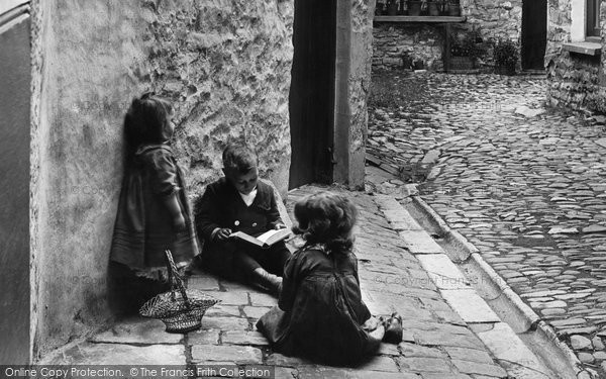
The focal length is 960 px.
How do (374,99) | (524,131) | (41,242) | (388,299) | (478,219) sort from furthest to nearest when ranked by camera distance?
(374,99)
(524,131)
(478,219)
(388,299)
(41,242)

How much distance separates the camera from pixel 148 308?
4824 mm

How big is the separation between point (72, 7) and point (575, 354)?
3.54 m

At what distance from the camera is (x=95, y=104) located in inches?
183

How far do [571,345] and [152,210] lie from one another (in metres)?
2.76

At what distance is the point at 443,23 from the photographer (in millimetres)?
21203

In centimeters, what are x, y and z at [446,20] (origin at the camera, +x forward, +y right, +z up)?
(2095, 314, 368)

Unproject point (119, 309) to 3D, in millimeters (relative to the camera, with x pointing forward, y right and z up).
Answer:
(5000, -954, -626)

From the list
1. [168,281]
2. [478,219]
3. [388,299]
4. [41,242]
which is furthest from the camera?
[478,219]

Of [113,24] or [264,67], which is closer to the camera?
[113,24]

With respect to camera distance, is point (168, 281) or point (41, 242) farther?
point (168, 281)

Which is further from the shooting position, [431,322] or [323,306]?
[431,322]

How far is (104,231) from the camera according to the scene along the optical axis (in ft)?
15.8

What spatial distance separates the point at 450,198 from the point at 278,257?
15.3ft

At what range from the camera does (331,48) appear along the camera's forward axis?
389 inches

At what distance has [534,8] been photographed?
2233 centimetres

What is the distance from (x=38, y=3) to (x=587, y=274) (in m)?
4.95

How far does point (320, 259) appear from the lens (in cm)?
475

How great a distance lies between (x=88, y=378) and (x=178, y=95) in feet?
6.75

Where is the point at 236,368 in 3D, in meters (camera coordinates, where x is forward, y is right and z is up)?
(4.46, -0.31, -0.83)

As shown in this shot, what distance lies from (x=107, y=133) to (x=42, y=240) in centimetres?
79

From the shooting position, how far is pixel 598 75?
46.6 ft

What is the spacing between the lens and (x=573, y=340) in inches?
235
